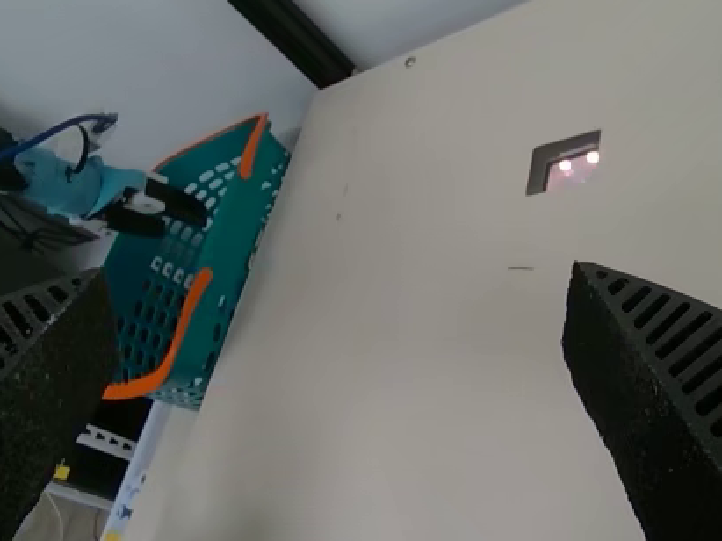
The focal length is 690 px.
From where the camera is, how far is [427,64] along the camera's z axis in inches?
30.10

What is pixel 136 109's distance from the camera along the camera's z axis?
1.150m

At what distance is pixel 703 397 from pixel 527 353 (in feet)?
1.379

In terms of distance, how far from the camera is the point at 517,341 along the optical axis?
503mm

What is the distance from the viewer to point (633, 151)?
518mm

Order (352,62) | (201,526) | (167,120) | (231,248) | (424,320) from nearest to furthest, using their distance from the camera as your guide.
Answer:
(424,320)
(201,526)
(231,248)
(352,62)
(167,120)

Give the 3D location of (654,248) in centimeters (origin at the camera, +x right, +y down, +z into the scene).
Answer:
(20.1, -1.5, 46.5)

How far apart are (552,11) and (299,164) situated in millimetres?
337

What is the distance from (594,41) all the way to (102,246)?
107.2 centimetres

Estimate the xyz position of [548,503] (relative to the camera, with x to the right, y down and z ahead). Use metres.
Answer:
(0.119, 0.147, 0.426)

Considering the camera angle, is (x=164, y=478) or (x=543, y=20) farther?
(x=164, y=478)

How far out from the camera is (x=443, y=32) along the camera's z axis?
2.670 feet

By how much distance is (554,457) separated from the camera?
439 millimetres

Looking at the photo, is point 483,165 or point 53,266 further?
point 53,266

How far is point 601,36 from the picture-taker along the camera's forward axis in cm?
60.2

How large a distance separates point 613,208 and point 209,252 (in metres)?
0.431

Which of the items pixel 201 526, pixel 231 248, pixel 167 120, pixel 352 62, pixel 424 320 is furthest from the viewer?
pixel 167 120

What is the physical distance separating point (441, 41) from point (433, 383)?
16.31 inches

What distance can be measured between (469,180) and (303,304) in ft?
0.688

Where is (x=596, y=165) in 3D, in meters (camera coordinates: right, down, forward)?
(0.184, -0.081, 0.535)

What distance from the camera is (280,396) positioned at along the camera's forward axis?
65.6 cm

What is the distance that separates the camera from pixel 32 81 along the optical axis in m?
1.156

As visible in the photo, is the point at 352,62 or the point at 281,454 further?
the point at 352,62
